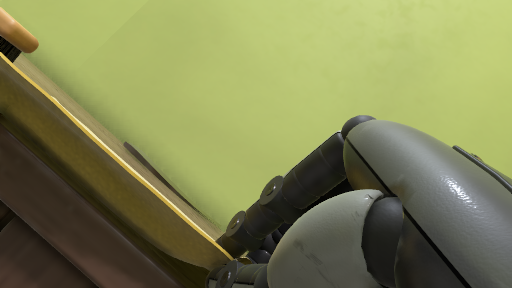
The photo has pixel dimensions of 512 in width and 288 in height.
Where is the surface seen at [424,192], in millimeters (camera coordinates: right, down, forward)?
(32, 9, 70)

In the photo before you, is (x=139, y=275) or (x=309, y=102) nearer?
(x=139, y=275)

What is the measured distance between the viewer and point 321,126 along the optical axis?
0.605m

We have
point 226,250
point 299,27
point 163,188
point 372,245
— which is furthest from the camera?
point 299,27

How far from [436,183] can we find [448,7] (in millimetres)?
709

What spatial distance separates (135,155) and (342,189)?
39.6cm

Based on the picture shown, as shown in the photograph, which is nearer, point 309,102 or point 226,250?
point 226,250

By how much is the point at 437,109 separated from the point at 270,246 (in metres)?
0.575

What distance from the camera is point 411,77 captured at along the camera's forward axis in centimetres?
63.3

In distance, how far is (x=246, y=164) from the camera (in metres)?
0.583

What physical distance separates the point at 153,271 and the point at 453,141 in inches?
23.98

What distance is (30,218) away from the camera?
0.481 feet

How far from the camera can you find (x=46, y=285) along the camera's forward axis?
15.5 centimetres

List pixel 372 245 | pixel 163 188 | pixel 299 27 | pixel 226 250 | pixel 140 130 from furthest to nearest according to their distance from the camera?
pixel 299 27 > pixel 140 130 > pixel 163 188 > pixel 226 250 > pixel 372 245

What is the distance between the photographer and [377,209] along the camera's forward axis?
0.251ft

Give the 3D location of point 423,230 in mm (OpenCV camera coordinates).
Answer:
(29, 15, 65)

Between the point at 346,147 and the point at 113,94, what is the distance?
1.762ft

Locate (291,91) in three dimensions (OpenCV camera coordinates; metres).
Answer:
(0.058, -0.086, 0.607)

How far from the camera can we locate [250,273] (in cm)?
11.2

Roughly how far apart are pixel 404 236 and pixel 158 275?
111mm

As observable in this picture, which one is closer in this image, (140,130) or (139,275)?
(139,275)

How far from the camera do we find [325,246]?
3.08 inches

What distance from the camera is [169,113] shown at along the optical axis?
0.581 meters
